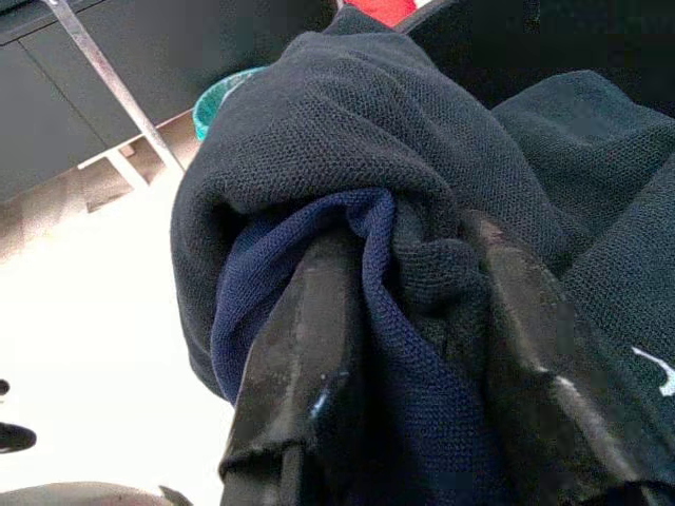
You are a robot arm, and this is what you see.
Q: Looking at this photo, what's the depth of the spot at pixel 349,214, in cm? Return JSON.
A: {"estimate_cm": 7.9}
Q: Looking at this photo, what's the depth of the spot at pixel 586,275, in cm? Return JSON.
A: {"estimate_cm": 8.9}
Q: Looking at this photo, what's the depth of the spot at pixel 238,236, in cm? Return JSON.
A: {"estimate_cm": 9.7}
